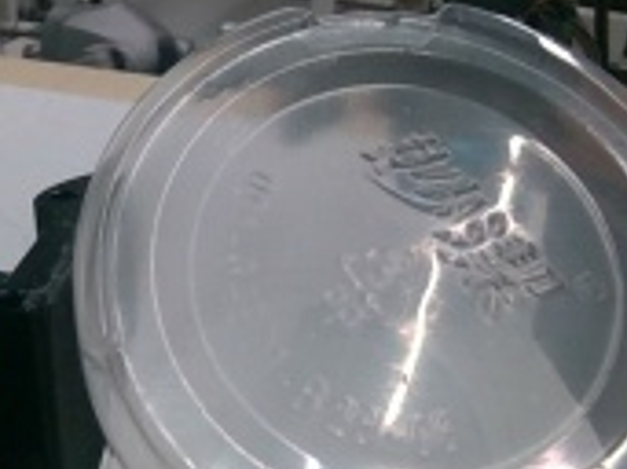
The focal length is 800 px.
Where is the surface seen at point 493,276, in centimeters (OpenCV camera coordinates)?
(1.9, 0.5, 8.7)

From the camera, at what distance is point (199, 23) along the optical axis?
2948mm

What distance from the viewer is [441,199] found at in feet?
0.286

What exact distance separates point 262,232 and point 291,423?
0.021m

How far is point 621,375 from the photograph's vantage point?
85mm

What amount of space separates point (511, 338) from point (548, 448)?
1.2 cm

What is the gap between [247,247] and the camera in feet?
0.284

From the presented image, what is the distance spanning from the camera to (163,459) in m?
0.076

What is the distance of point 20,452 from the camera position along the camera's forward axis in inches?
3.05

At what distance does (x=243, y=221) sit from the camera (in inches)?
3.43

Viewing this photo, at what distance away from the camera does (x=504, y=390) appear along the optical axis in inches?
3.32

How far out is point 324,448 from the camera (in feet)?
0.264

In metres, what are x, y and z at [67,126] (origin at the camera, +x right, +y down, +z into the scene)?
(-0.176, -0.077, 0.558)

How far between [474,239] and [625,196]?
0.060 ft

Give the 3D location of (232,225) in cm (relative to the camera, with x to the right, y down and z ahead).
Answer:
(-0.9, -0.1, 8.7)
